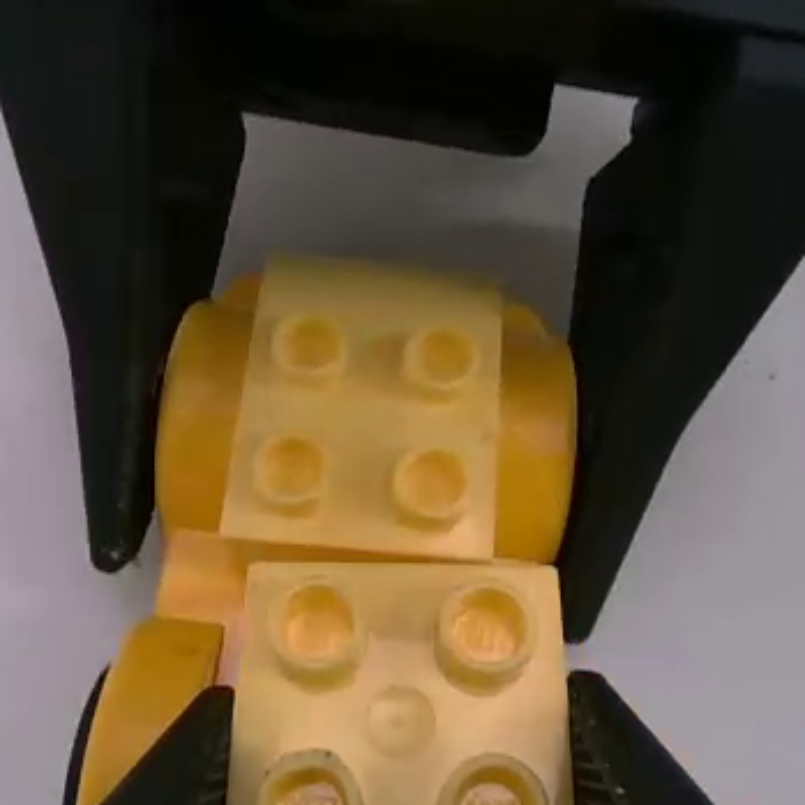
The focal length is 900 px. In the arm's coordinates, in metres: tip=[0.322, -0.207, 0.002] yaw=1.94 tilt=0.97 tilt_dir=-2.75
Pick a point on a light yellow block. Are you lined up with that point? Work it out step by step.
Light yellow block: at (400, 783)
Going straight down, the gripper lands at: (400, 732)
Gap right in the picture ≈ 0.001 m
Gap up in the picture ≈ -0.007 m
Picture right, in the arm's axes = (cos(yaw), sin(yaw)) = (cos(1.94), sin(1.94)) = (-0.361, 0.933)
Picture up, in the arm's axes = (-sin(yaw), cos(yaw)) = (-0.933, -0.361)
Move = gap right × picture right + gap up × picture up = 0.001 × (-0.361, 0.933) + (-0.007) × (-0.933, -0.361) = (0.006, 0.003) m
New position = tip + move = (0.322, -0.207) + (0.006, 0.003) = (0.328, -0.204) m
Distance to move = √(0.006² + 0.003²) = 0.007 m
Lined up (within 0.02 m)? 0.007 < 0.02, so yes
